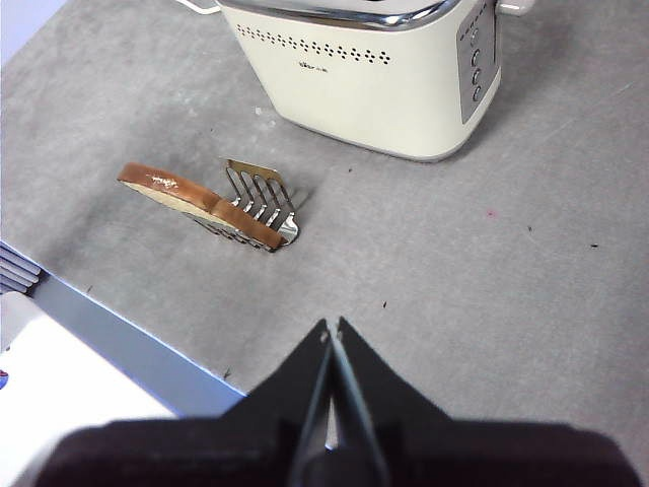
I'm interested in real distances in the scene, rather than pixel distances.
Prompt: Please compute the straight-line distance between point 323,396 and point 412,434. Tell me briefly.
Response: Around 1.9 inches, point to point.

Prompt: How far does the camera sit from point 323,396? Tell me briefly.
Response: That's 4.0 inches.

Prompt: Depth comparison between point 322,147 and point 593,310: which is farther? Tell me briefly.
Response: The farther one is point 322,147.

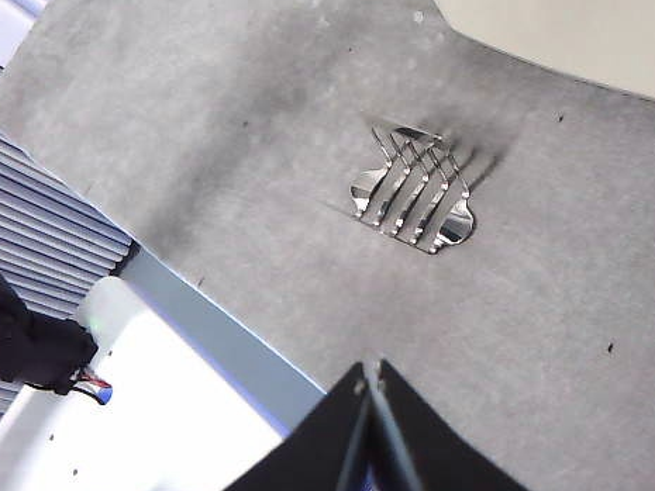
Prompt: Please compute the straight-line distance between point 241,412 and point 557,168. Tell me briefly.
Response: Around 11.8 inches, point to point.

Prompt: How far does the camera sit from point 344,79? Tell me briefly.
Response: That's 22.2 inches.

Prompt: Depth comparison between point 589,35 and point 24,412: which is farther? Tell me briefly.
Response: The farther one is point 24,412.

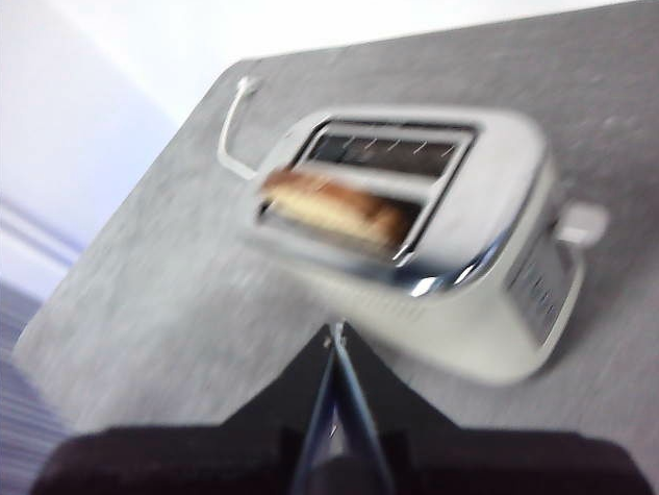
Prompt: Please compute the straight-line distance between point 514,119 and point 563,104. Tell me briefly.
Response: Around 10.6 inches, point to point.

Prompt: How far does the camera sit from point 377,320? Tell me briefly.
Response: That's 15.3 inches.

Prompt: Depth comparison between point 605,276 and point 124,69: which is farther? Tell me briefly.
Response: The farther one is point 124,69.

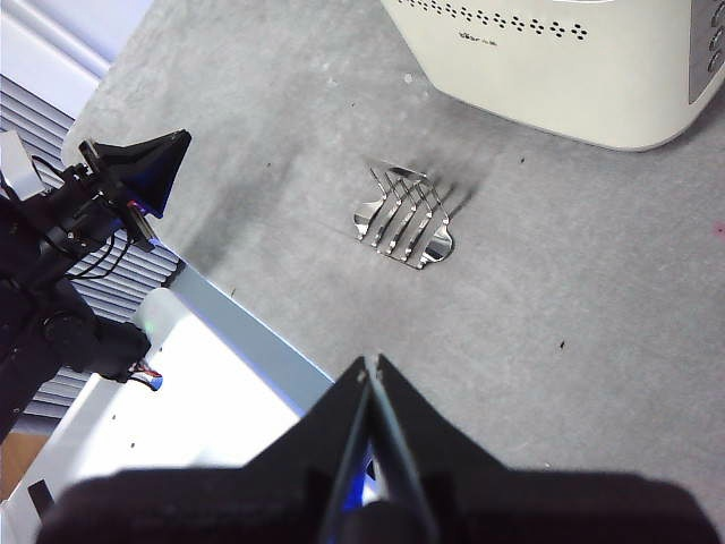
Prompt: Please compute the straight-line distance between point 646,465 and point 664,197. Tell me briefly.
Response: Around 7.5 inches, point to point.

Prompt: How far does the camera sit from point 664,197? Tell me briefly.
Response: That's 14.9 inches.

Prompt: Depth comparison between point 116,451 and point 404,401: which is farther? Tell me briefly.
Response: The farther one is point 116,451.

